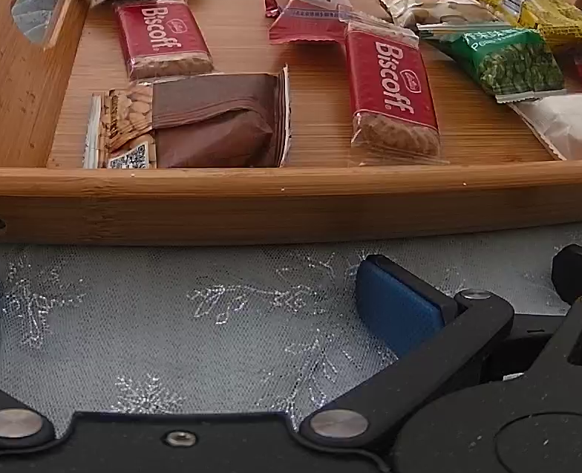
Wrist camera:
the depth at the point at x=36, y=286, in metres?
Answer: 0.141 m
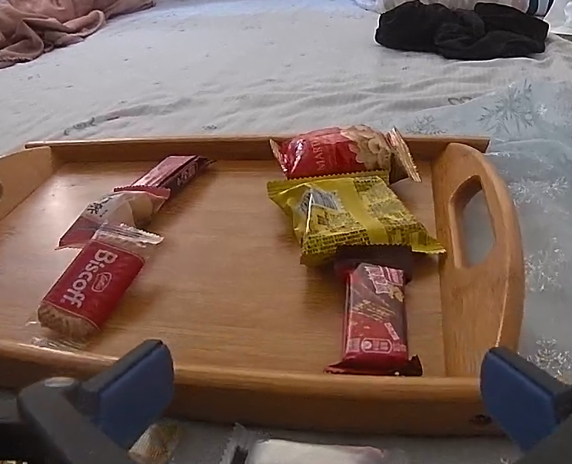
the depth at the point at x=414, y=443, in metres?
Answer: 0.194 m
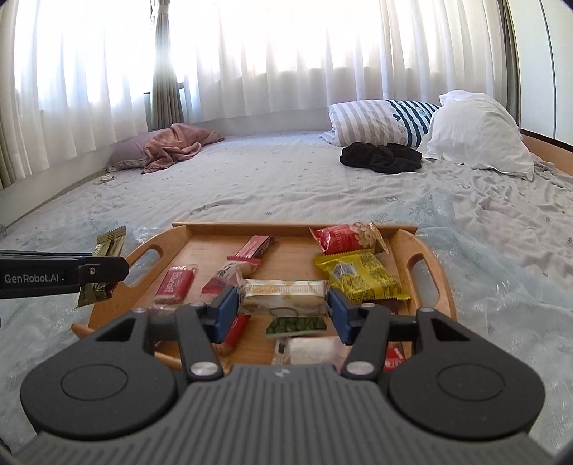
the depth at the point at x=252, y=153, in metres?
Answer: 1.082 m
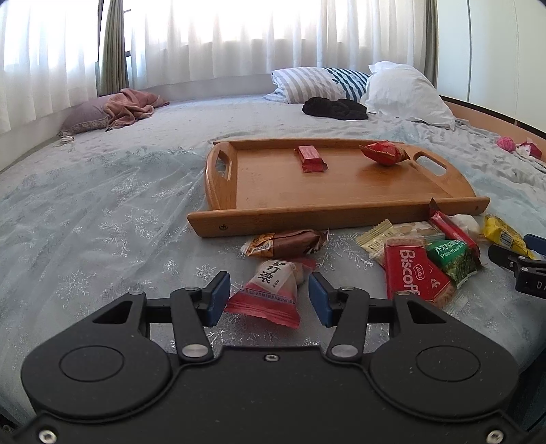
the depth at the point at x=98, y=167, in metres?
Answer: 0.376 m
